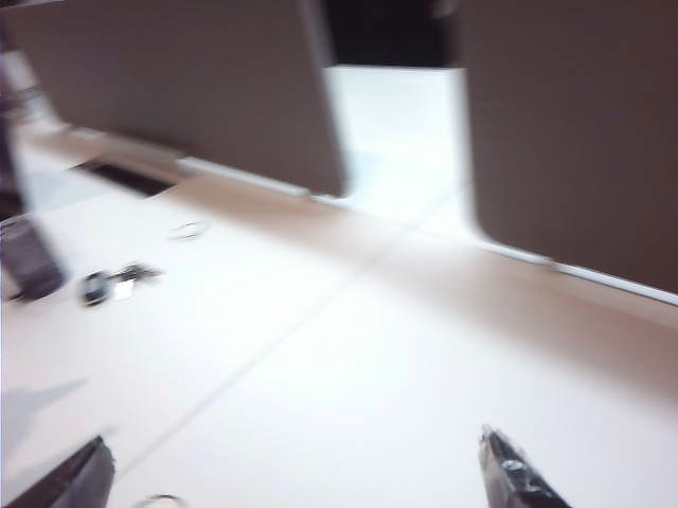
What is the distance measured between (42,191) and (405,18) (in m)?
1.126

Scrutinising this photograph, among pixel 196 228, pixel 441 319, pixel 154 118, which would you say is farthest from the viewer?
pixel 154 118

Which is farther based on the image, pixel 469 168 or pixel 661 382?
pixel 469 168

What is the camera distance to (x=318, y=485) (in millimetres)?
394

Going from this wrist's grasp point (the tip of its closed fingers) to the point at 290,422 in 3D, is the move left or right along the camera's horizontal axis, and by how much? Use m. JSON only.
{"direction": "left", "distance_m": 0.042}

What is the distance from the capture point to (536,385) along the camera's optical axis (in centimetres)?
43.8

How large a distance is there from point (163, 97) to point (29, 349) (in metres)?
0.516

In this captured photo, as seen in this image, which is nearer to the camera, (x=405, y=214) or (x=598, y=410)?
(x=598, y=410)

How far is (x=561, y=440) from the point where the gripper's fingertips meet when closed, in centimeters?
36.7

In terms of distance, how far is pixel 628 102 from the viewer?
1.339 ft

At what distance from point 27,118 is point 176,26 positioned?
3.866 feet

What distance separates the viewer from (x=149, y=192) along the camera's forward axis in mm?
955

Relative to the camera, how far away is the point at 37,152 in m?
1.303

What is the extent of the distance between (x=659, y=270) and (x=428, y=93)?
81.8 centimetres

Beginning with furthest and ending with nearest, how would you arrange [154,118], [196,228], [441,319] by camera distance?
[154,118] → [196,228] → [441,319]

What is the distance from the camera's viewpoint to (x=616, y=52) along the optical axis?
0.394 metres

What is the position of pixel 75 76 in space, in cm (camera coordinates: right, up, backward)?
(-61.6, 40.3, -110.7)

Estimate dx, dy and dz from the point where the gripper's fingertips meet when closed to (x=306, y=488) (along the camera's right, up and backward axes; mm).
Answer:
(-22, -155, -299)

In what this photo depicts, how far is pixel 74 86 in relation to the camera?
114.0 centimetres

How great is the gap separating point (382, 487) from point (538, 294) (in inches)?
10.84

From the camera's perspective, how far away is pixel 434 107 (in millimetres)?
1089

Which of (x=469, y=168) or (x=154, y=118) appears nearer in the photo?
(x=469, y=168)

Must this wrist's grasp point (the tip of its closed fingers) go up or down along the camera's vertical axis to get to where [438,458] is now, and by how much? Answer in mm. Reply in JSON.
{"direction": "down", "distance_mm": 132}

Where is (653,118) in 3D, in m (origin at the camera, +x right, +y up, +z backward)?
(0.257, 0.112, -0.403)

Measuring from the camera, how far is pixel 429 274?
59.5 centimetres

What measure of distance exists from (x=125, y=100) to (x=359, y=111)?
513 millimetres

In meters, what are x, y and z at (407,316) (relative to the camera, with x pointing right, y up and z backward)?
(0.070, -0.072, -0.540)
